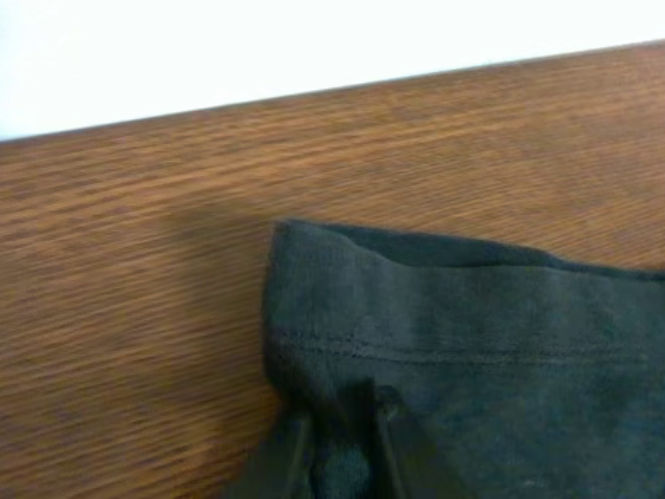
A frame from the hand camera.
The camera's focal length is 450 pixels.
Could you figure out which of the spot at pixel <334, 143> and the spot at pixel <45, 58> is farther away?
spot at pixel <334, 143>

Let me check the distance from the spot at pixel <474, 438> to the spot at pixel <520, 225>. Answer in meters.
0.063

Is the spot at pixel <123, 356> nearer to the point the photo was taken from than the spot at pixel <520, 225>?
Yep.

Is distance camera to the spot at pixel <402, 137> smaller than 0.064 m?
Nope.

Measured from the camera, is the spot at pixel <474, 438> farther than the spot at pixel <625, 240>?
Nope.

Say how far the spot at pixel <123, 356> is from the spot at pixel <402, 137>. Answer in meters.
0.096

